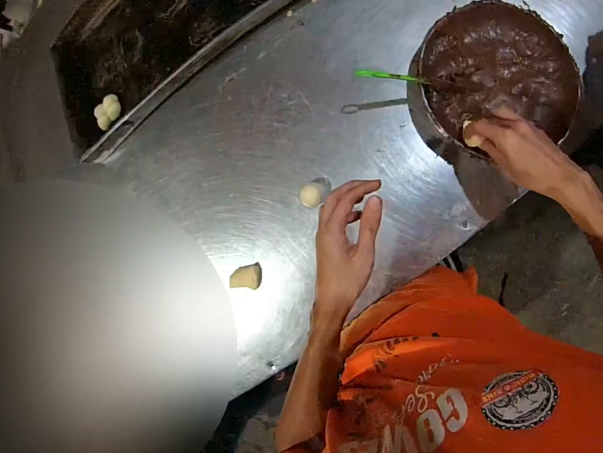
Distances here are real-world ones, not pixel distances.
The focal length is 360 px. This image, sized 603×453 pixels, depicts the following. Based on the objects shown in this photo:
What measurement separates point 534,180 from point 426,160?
188 millimetres

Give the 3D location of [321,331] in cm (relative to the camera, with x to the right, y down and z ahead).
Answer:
(1.9, 11.4, 37.7)

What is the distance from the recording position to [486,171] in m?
0.474

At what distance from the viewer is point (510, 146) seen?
0.348m

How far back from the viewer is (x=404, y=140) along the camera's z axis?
0.505m

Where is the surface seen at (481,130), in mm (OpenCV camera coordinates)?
(217, -117, 387)

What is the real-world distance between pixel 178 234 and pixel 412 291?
413mm

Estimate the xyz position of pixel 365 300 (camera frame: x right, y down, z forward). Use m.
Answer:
(0.099, 0.119, 0.560)

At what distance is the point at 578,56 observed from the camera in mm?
399

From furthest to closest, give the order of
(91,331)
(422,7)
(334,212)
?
(91,331) → (422,7) → (334,212)

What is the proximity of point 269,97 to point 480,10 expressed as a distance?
14.05 inches

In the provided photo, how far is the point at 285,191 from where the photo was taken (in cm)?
56.7

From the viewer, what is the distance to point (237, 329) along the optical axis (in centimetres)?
61.3

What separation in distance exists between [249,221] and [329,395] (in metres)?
0.308

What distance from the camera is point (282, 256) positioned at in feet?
1.875

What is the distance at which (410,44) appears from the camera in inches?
19.16

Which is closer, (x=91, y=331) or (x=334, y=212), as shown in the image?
(x=334, y=212)

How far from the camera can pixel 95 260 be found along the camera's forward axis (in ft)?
2.247

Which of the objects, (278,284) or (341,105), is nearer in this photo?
(341,105)

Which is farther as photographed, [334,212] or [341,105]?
[341,105]

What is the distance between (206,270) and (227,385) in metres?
0.236

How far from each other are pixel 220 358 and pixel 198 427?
0.226 m

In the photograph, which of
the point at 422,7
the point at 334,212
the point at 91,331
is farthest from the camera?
the point at 91,331
